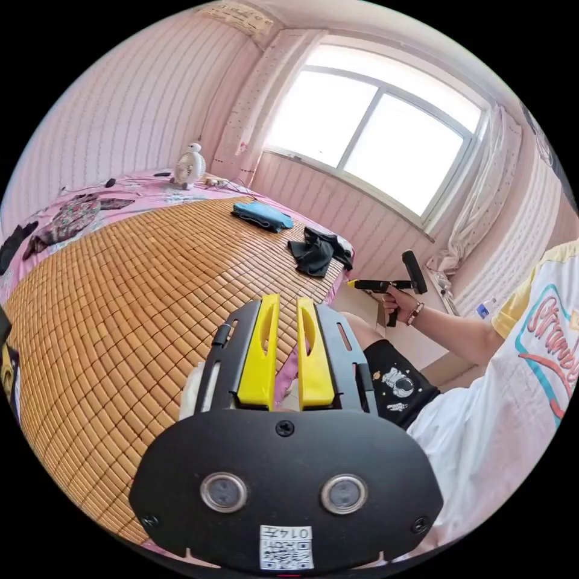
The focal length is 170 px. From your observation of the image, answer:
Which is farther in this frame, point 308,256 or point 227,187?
point 227,187

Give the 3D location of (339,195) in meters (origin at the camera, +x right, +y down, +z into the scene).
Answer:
(0.498, -1.037, 1.559)

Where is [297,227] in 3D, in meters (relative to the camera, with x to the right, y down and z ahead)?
(0.037, -0.425, 1.015)

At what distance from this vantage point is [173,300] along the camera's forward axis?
0.367 meters

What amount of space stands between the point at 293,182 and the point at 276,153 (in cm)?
43.6

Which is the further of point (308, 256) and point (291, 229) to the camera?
point (291, 229)

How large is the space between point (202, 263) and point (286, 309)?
0.306 metres

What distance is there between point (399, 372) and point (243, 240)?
697 millimetres

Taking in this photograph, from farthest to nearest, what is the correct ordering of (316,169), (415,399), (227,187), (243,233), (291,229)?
(316,169) > (227,187) > (291,229) > (243,233) > (415,399)

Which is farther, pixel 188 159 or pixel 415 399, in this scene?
pixel 188 159

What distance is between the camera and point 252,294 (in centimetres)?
48.4

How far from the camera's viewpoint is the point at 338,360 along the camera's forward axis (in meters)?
0.076

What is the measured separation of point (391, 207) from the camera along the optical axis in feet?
4.581

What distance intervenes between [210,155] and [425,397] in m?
2.875

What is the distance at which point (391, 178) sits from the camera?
139.4 cm

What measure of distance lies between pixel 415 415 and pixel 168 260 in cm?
74.6

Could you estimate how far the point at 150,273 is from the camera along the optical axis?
39.2 centimetres

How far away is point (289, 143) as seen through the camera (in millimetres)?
1593

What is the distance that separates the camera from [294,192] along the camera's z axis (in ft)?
5.657

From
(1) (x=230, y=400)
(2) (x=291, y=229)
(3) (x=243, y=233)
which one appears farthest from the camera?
(2) (x=291, y=229)

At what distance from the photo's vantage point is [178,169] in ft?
2.856

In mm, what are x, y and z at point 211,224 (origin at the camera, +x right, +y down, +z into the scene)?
(-367, -326, 692)

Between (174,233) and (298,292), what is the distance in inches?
21.21
